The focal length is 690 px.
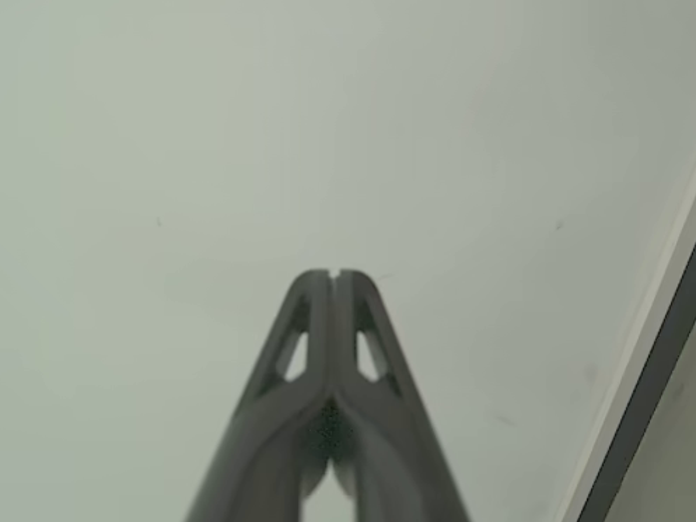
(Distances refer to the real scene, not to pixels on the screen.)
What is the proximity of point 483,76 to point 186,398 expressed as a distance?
49.0 cm

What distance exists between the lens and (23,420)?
0.807m

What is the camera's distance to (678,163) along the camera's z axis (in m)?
0.687

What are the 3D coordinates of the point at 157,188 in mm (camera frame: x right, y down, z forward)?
(-185, -71, 663)

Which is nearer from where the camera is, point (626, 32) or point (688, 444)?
point (626, 32)

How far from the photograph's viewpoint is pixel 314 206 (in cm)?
68.5

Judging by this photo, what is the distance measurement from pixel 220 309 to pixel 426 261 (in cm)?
22.7

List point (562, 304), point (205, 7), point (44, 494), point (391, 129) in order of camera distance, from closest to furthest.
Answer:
point (205, 7)
point (391, 129)
point (562, 304)
point (44, 494)

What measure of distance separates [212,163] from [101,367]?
288 mm

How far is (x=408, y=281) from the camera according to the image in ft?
2.431

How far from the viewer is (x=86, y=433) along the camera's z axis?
82.7 centimetres

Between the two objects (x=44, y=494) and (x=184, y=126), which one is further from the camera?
(x=44, y=494)

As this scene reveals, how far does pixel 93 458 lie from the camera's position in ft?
2.786

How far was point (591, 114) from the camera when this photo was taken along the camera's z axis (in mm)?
652

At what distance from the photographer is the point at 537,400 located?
0.847m

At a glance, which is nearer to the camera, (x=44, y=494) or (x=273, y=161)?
(x=273, y=161)

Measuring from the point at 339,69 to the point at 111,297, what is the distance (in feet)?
1.118

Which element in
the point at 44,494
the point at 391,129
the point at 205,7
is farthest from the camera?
the point at 44,494

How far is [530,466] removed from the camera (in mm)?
911

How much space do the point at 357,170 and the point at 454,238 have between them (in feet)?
0.427

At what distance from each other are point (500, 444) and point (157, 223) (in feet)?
1.681

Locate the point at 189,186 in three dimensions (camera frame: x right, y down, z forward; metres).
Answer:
(-0.154, -0.073, 0.664)

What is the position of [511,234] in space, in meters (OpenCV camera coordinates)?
(0.170, -0.028, 0.717)
